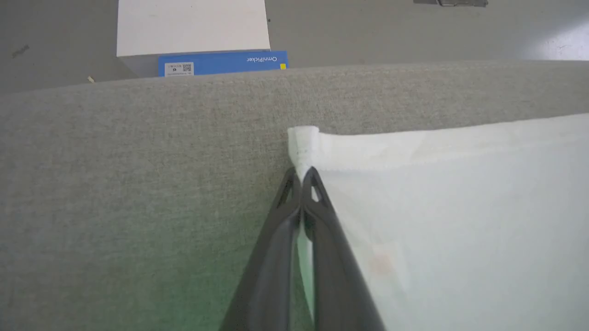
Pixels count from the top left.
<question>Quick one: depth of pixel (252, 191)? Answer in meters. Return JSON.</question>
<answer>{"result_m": 0.125}</answer>
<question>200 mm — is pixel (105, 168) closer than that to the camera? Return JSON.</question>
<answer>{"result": true}</answer>
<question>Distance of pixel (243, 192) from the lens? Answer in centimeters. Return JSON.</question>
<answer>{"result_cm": 12.3}</answer>
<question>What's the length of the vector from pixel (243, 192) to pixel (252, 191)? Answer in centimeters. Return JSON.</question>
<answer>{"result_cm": 0.5}</answer>
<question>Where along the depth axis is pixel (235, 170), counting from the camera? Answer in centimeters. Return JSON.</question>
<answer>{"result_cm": 12.6}</answer>
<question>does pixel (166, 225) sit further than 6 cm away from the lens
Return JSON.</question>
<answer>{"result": true}</answer>
